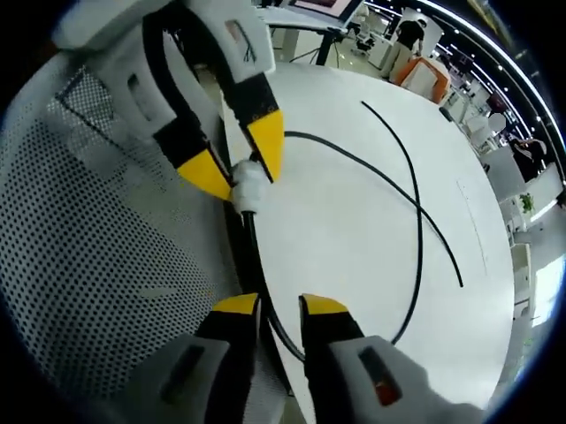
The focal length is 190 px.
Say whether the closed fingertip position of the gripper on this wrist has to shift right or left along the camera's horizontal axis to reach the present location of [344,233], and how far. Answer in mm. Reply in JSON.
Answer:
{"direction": "right", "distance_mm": 72}

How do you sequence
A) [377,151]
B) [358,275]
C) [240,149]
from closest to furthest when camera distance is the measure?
1. [358,275]
2. [240,149]
3. [377,151]

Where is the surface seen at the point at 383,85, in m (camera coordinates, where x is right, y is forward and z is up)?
(0.354, 0.475, 0.456)

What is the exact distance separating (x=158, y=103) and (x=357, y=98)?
460 millimetres

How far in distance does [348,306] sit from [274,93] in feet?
1.248

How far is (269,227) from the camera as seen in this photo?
0.211m

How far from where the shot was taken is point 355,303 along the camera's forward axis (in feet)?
0.631

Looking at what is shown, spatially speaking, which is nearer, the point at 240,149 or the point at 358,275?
the point at 358,275

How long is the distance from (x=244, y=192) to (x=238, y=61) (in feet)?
0.232

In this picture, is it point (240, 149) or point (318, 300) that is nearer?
point (318, 300)

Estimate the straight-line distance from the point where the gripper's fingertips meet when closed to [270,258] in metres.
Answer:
0.076

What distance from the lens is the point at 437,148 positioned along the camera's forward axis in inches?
15.22

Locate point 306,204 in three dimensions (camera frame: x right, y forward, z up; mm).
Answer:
(28, 231, 11)

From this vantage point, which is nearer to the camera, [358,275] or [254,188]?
[254,188]

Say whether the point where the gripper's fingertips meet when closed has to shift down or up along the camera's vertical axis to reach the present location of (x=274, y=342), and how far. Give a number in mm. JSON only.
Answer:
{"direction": "down", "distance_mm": 74}

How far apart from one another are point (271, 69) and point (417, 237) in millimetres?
306

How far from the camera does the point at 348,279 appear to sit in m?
0.203

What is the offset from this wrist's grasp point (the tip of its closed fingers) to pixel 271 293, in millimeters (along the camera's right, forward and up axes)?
(-16, 58, -22)

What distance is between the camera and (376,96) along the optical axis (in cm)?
40.8

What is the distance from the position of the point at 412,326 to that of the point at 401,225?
159mm

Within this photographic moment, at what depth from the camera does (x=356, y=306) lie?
191 mm

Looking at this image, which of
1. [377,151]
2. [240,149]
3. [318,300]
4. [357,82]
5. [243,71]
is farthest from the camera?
[357,82]

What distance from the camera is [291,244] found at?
208 millimetres

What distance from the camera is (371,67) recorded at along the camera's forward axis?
267.7 centimetres

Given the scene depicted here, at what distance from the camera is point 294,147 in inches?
10.38

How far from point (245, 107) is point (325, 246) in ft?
0.577

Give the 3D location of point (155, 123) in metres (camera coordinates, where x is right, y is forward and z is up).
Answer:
(-0.060, 0.065, 0.043)
